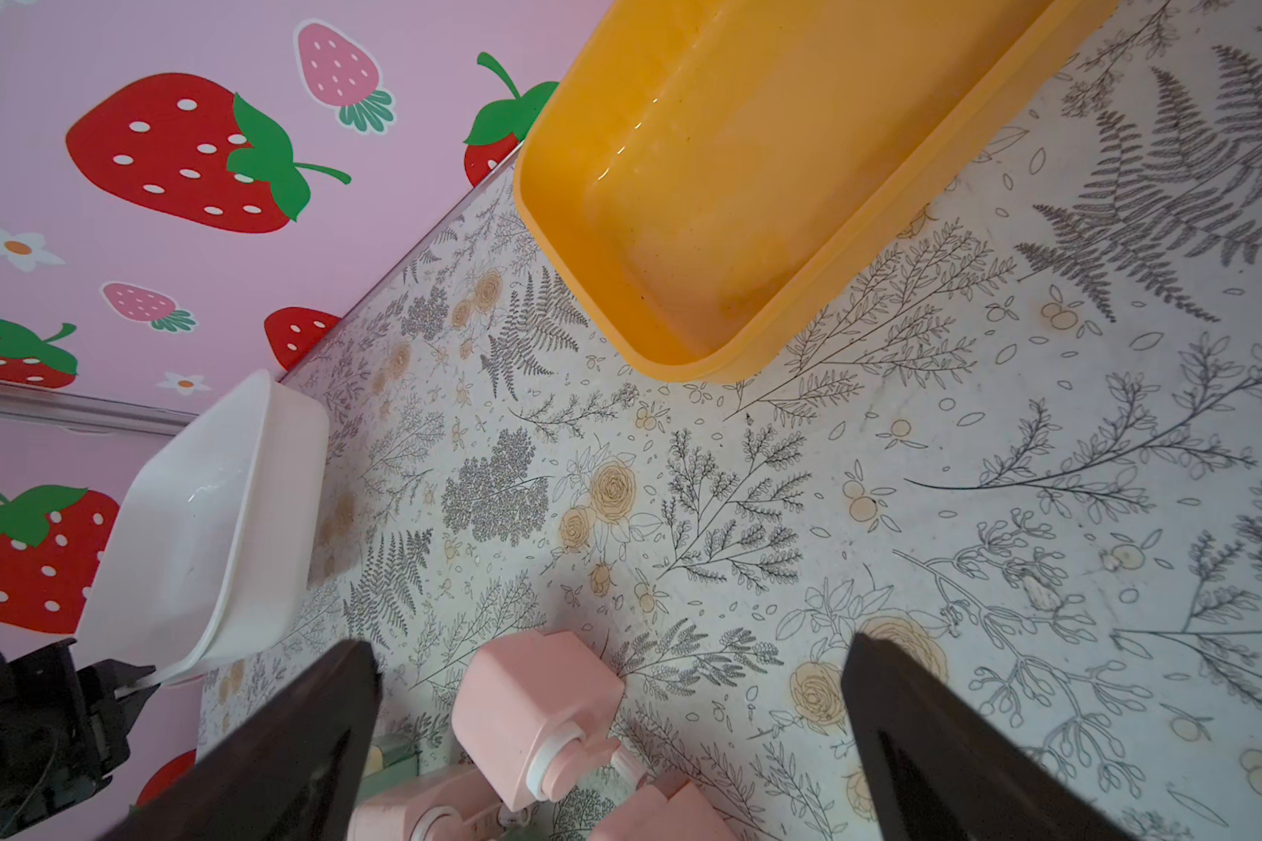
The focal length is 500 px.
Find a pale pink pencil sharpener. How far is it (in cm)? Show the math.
Position in the image: (540, 692)
Edges: (456, 736), (621, 696)
Apparent span = sqrt((621 - 456)^2 + (736 - 696)^2) = 170 px
True span: about 9.6 cm
Distance from the camera = focal length * true span / apparent span = 500 * 9.6 / 170 = 28.2 cm
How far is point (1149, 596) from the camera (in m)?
0.19
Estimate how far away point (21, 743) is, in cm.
31.9
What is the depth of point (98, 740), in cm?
35.6
